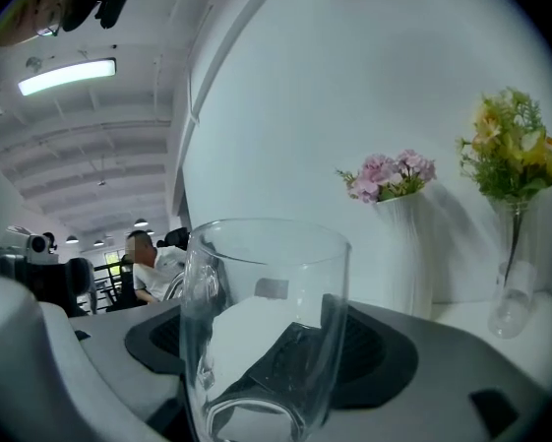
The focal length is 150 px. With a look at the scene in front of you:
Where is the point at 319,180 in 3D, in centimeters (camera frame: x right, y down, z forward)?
(11.4, -10.5, 37.6)

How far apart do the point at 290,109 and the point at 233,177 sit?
1.419 feet

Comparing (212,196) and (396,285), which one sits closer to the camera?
(396,285)

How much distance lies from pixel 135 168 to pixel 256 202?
467.2cm

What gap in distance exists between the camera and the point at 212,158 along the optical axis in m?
0.91

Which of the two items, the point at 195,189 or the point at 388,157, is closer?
the point at 388,157

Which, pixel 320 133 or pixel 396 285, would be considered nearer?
pixel 396 285

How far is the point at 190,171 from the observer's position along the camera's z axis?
1446 mm

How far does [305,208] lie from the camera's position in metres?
0.42

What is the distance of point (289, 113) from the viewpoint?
400 mm

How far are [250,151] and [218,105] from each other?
1.700ft

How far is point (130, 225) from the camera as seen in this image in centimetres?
403.4

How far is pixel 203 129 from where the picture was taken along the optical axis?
99.0cm

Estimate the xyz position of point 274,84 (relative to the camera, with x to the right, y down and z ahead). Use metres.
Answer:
(0.000, -0.484, 0.415)

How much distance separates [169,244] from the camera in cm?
118.6

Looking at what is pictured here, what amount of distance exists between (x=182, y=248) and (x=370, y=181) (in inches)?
56.44

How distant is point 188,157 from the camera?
1478 millimetres

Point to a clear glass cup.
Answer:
(265, 347)
